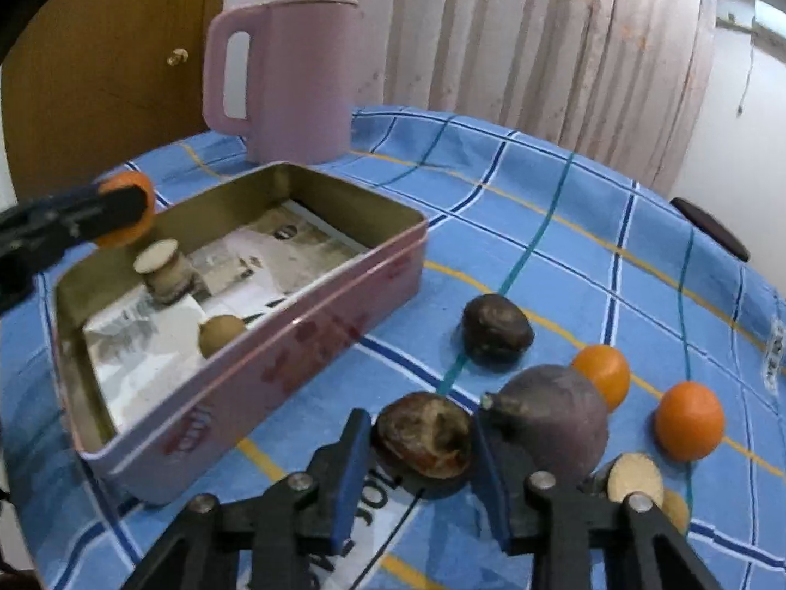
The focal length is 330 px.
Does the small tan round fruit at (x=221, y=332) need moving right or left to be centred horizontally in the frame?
Right

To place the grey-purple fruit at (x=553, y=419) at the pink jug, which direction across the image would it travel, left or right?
Left

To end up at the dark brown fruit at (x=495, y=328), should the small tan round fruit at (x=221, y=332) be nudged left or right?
Right

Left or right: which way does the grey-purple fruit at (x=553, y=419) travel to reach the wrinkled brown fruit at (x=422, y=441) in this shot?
Left

